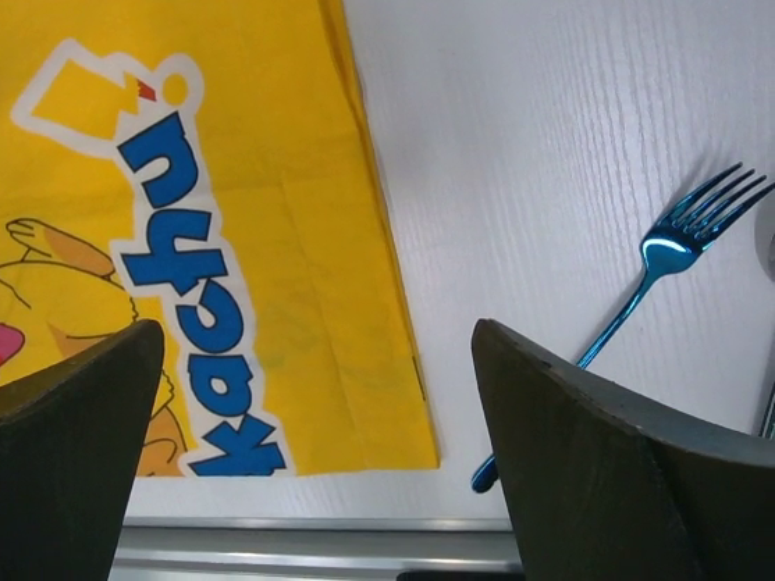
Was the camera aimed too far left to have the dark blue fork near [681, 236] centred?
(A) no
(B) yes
B
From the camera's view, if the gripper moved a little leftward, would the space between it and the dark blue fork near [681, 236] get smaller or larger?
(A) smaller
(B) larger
B
